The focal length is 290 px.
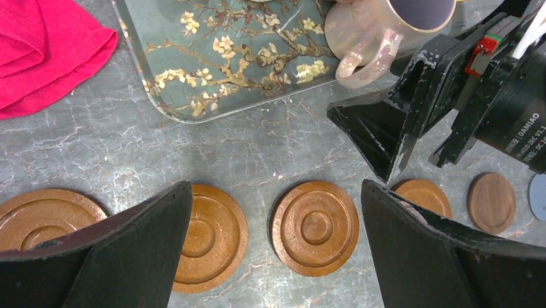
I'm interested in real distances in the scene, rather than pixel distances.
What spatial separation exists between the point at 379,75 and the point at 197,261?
26.0cm

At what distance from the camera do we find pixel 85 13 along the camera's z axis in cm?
29.1

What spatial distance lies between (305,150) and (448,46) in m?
0.23

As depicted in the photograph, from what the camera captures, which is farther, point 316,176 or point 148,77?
point 316,176

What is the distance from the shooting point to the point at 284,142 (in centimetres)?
34.4

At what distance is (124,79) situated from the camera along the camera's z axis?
0.30 m

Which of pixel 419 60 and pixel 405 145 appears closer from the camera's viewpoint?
pixel 419 60

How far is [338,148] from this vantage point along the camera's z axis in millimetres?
363

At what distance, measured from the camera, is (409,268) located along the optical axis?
0.306 ft

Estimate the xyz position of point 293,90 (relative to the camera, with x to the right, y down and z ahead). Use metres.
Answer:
(0.024, -0.075, 0.347)

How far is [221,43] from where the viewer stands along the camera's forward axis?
32.6 centimetres

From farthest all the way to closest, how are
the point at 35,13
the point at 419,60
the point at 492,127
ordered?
the point at 35,13
the point at 492,127
the point at 419,60

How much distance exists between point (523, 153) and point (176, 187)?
0.18m

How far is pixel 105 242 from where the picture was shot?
0.255ft

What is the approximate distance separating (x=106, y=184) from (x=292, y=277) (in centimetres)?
22.2

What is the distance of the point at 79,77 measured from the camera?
0.29 metres

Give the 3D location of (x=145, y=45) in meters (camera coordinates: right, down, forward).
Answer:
(-0.132, -0.113, 0.305)

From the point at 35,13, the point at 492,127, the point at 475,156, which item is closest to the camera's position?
the point at 492,127

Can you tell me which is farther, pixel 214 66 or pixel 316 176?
pixel 316 176

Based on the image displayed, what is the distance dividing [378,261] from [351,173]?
24.9 centimetres

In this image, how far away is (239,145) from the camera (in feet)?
1.08

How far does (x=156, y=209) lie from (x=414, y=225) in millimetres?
88

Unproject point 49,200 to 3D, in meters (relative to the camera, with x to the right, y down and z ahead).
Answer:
(-0.204, 0.042, 0.269)
